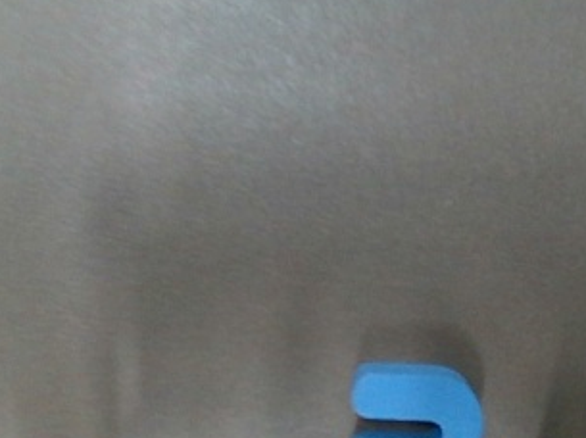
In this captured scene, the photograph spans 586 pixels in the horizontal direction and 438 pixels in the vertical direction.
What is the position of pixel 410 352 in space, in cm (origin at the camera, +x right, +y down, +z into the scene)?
(2.3, 2.6, 14.2)

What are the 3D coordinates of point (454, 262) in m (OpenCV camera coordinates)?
(0.031, 0.008, 0.139)

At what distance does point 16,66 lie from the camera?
0.142 metres

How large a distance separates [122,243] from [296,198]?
0.034m

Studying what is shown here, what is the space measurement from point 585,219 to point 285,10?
0.224 ft

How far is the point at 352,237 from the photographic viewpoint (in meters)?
0.140

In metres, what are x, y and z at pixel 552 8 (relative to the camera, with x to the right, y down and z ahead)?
(0.047, -0.039, 0.132)

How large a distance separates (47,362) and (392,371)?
67 mm

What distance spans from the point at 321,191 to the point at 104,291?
46 mm

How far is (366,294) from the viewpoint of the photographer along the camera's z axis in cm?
14.1

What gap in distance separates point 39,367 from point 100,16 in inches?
2.68

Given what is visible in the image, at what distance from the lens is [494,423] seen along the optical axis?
14.2 cm

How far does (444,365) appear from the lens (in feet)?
0.464

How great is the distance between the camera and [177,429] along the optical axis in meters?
0.148

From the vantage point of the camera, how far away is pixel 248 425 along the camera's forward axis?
146 millimetres

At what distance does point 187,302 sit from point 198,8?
0.055m

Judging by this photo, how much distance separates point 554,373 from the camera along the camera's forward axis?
0.459ft

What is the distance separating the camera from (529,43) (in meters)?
0.133
